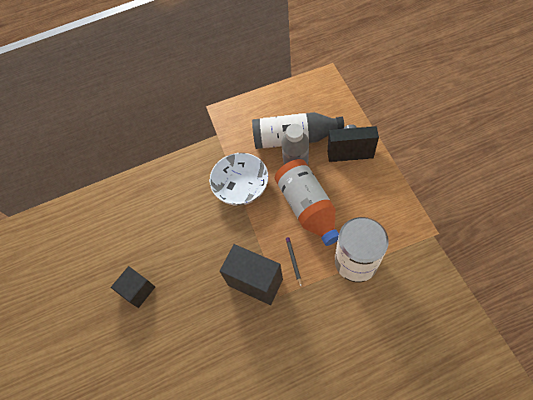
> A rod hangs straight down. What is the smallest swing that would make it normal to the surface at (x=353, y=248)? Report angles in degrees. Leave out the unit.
0
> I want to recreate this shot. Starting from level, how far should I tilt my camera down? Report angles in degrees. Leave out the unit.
62
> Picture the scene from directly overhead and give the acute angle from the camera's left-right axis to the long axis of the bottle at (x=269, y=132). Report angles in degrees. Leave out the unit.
4
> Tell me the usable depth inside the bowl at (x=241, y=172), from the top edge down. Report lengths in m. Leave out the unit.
0.032
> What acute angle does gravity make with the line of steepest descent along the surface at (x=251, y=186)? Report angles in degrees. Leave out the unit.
90
